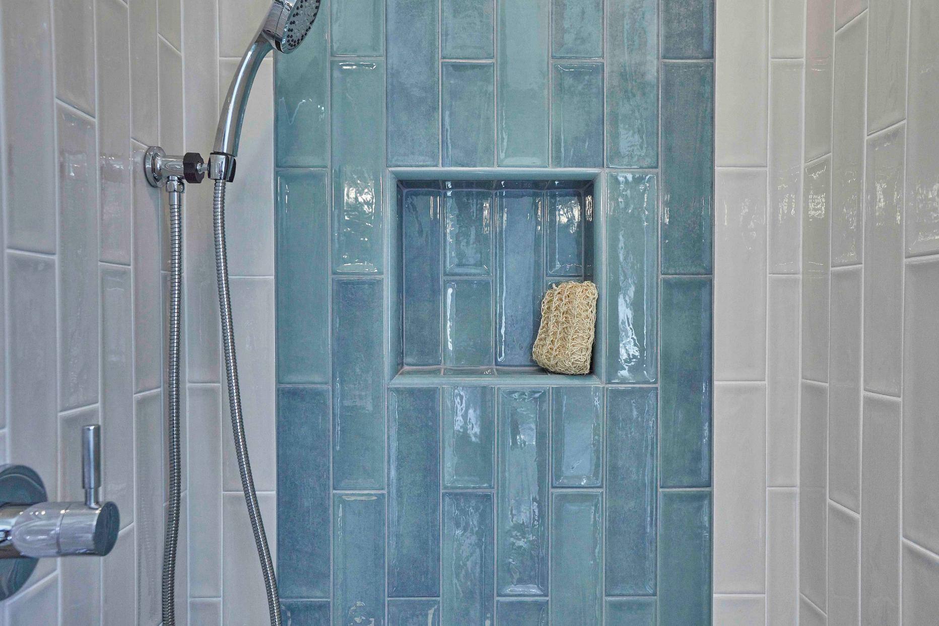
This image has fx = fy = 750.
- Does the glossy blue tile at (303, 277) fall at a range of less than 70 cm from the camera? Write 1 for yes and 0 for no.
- 0
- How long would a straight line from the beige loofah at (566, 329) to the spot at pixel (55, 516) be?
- 661 mm
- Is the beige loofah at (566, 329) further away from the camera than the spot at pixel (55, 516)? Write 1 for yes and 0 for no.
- 1
